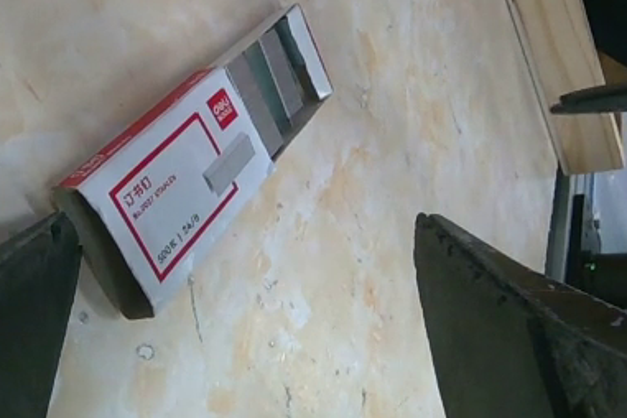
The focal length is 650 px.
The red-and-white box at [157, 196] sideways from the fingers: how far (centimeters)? Left: 2.2 cm
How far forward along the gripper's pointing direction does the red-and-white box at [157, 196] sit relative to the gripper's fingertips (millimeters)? ~14 mm
